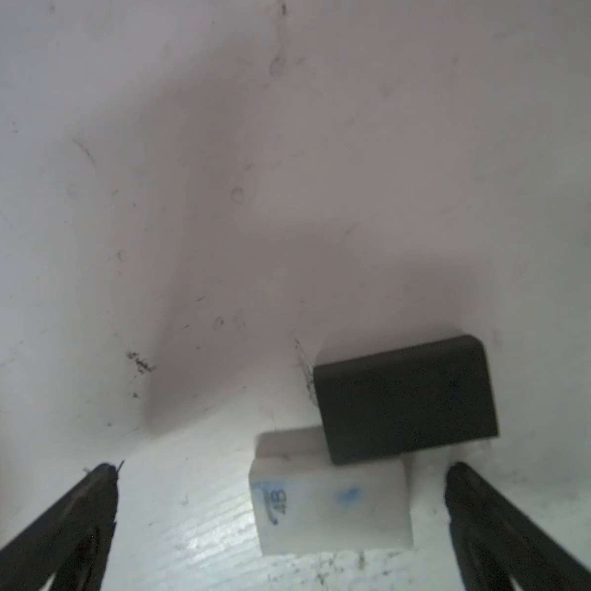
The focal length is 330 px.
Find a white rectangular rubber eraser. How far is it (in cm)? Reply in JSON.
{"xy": [329, 505], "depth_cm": 9.4}
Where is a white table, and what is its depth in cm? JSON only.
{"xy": [324, 153], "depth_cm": 9.2}
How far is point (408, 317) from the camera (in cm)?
9.5
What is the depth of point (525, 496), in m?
0.097
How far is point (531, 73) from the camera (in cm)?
8.4
